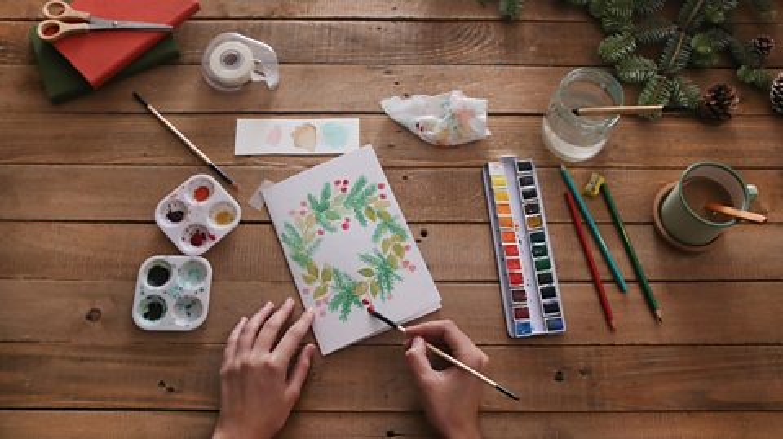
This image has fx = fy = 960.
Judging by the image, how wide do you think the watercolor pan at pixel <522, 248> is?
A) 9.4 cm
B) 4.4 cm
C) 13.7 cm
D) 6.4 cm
D
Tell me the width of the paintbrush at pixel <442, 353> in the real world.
0.6 cm
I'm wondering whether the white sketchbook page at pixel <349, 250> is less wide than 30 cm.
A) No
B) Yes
B
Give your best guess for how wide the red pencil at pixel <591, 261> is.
0.8 cm
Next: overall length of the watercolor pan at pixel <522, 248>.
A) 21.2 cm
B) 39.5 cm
A
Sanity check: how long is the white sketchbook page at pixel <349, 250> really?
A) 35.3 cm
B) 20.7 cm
B
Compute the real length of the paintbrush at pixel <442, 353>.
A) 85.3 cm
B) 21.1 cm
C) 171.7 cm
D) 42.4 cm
B
